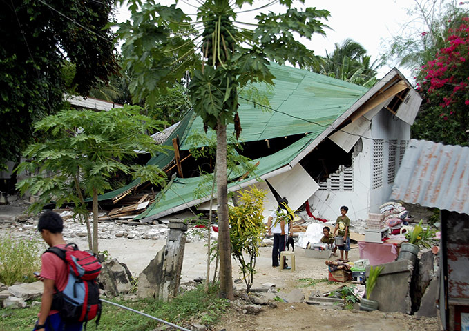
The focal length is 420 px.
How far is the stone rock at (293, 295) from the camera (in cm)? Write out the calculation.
Opposite edges: (285, 296), (305, 296)
Real span ≈ 31.4 cm
Span in the image = 305 - 285 = 20 px
Distance = focal length · real span / span in the image = 420 · 31.4 / 20 = 659.4 cm
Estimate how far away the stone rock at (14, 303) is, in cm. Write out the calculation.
Opposite edges: (2, 302), (26, 302)
Real span ≈ 33.4 cm
Span in the image = 26 - 2 = 24 px
Distance = focal length · real span / span in the image = 420 · 33.4 / 24 = 584.5 cm
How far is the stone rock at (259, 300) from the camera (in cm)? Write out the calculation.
Opposite edges: (249, 297), (268, 302)
Real span ≈ 29.1 cm
Span in the image = √((268 - 249)² + (302 - 297)²) = 20 px
Distance = focal length · real span / span in the image = 420 · 29.1 / 20 = 611.1 cm
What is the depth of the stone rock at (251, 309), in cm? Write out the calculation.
Opposite edges: (241, 309), (261, 310)
Real span ≈ 27.1 cm
Span in the image = √((261 - 241)² + (310 - 309)²) = 20 px
Distance = focal length · real span / span in the image = 420 · 27.1 / 20 = 569.1 cm
